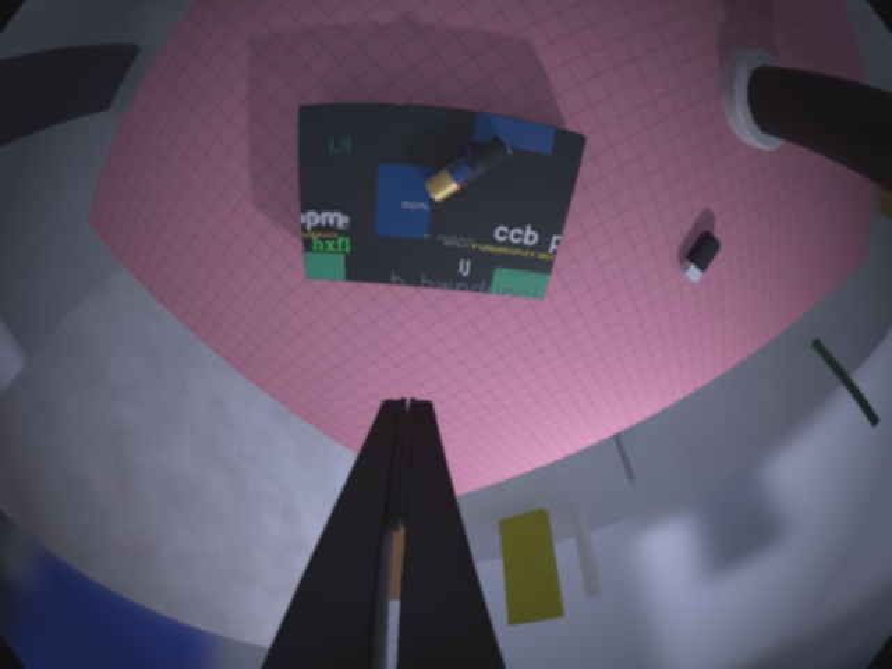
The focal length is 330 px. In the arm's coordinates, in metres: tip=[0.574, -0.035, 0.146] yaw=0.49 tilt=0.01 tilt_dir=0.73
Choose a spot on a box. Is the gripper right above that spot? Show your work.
Box: pixel (417, 234)
Spot straight below the gripper: (425, 239)
Gap right in the image: about -0.005 m
Gap up in the image: about 0.004 m
Image right, in the arm's axes = (cos(yaw), sin(yaw)) = (cos(0.49), sin(0.49)) = (0.882, 0.471)
Image up, in the arm's axes = (-sin(yaw), cos(yaw)) = (-0.471, 0.882)
Move = gap right * image right + gap up * image up = -0.005 * (0.882, 0.471) + 0.004 * (-0.471, 0.882) = (-0.006, 0.001) m
Goal = tip + move = (0.574, -0.035) + (-0.006, 0.001) = (0.568, -0.034) m
Length of the move = sqrt((-0.006)^2 + 0.001^2) = 0.006 m
Lined up (within 0.02 m)? 0.006 < 0.02, so yes
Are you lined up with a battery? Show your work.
Battery: pixel (467, 167)
Spot straight below the gripper: (425, 239)
Gap right in the image: about 0.024 m
Gap up in the image: about 0.049 m
Image right, in the arm's axes = (cos(yaw), sin(yaw)) = (cos(0.49), sin(0.49)) = (0.882, 0.471)
Image up, in the arm's axes = (-sin(yaw), cos(yaw)) = (-0.471, 0.882)
Move = gap right * image right + gap up * image up = 0.024 * (0.882, 0.471) + 0.049 * (-0.471, 0.882) = (-0.002, 0.055) m
Goal = tip + move = (0.574, -0.035) + (-0.002, 0.055) = (0.572, 0.020) m
Length of the move = sqrt((-0.002)^2 + 0.055^2) = 0.055 m
Lined up (within 0.02 m)? 0.055 >= 0.02, so no
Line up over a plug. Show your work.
Plug: pixel (700, 255)
Spot straight below the gripper: (425, 239)
Gap right in the image: about 0.236 m
Gap up in the image: about -0.004 m
Image right, in the arm's axes = (cos(yaw), sin(yaw)) = (cos(0.49), sin(0.49)) = (0.882, 0.471)
Image up, in the arm's axes = (-sin(yaw), cos(yaw)) = (-0.471, 0.882)
Move = gap right * image right + gap up * image up = 0.236 * (0.882, 0.471) + (-0.004) * (-0.471, 0.882) = (0.210, 0.108) m
Goal = tip + move = (0.574, -0.035) + (0.210, 0.108) = (0.784, 0.073) m
Length of the move = sqrt(0.210^2 + 0.108^2) = 0.236 m
Lined up before the move (within 0.02 m)? 0.236 >= 0.02, so no
